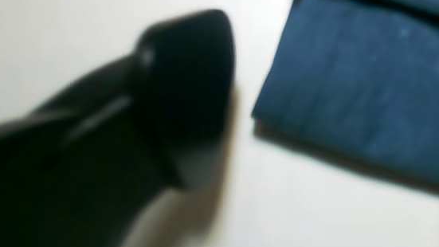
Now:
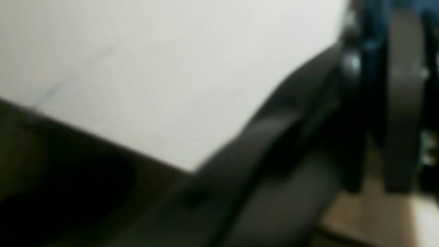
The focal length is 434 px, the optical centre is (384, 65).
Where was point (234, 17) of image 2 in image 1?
out of view
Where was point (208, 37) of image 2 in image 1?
out of view
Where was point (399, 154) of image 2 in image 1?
moved
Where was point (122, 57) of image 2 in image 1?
out of view
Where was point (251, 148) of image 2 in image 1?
on the gripper
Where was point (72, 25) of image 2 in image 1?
out of view
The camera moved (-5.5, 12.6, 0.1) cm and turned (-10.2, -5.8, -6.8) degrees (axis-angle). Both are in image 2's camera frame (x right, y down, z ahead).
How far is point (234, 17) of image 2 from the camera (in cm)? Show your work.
In image 1: out of view, so can't triangulate
Depth by eye ≈ 14.2 cm
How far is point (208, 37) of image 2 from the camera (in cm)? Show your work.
In image 1: out of view, so can't triangulate
Depth by eye ≈ 14.2 cm
